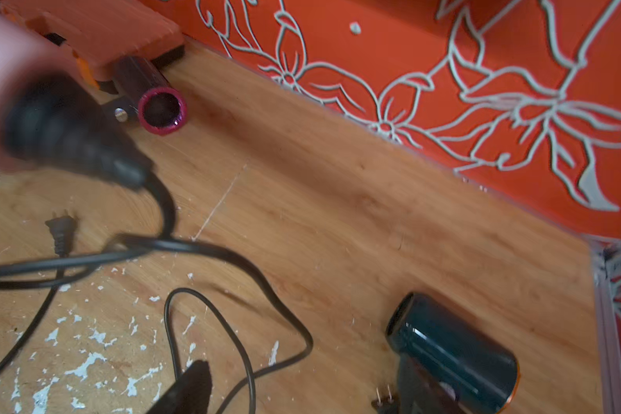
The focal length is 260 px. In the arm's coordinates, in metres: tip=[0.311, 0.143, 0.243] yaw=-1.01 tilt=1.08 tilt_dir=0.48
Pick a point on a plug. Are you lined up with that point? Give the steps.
Plug: at (61, 226)
Where the gripper would land if lowered vertically: (274, 403)
Error right in the image ~ -0.280 m
Error up in the image ~ 0.170 m
Image right, in the arm's axes = (cos(yaw), sin(yaw)) = (cos(-1.01), sin(-1.01)) = (0.532, -0.847)
Image up, in the arm's axes = (-sin(yaw), cos(yaw)) = (0.847, 0.532)
Move = error right * image right + error up * image up = -0.280 * (0.532, -0.847) + 0.170 * (0.847, 0.532) = (-0.005, 0.328) m
New position = tip + move = (0.311, 0.143) + (-0.005, 0.328) = (0.306, 0.471) m
Length of the move = sqrt((-0.005)**2 + 0.328**2) = 0.328 m
Lined up (within 0.02 m)? 0.328 >= 0.02, so no
